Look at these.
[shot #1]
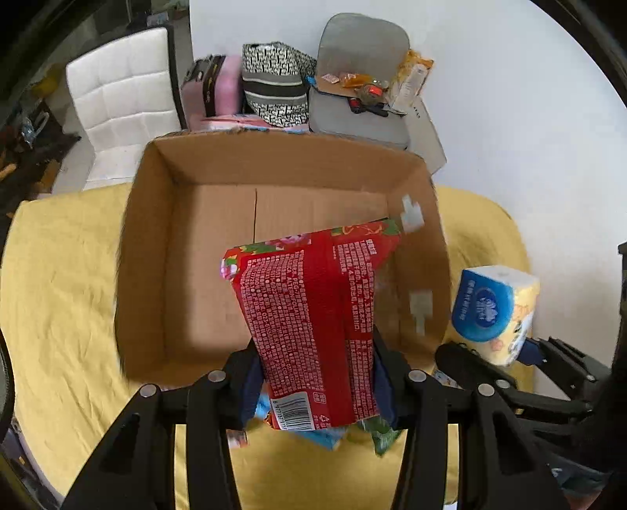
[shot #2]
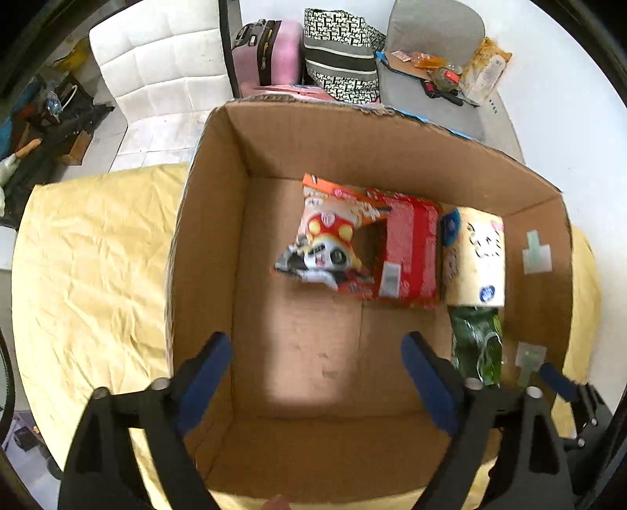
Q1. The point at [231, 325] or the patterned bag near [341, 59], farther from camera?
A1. patterned bag near [341, 59]

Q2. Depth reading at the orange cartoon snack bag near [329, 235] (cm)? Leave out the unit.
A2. 16.9

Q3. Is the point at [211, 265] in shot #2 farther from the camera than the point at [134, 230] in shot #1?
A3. no

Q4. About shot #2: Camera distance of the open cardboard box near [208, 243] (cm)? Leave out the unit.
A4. 14.2

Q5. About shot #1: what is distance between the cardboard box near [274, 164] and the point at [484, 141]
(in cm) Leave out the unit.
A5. 61.6

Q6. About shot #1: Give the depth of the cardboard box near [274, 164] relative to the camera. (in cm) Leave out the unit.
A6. 27.6

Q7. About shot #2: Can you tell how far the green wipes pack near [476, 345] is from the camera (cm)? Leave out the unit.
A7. 17.6

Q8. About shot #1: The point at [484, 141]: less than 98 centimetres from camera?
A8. yes

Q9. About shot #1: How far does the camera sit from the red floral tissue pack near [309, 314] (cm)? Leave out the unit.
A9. 9.0

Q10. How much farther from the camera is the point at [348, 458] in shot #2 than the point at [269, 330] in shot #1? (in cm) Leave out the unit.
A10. 4.4

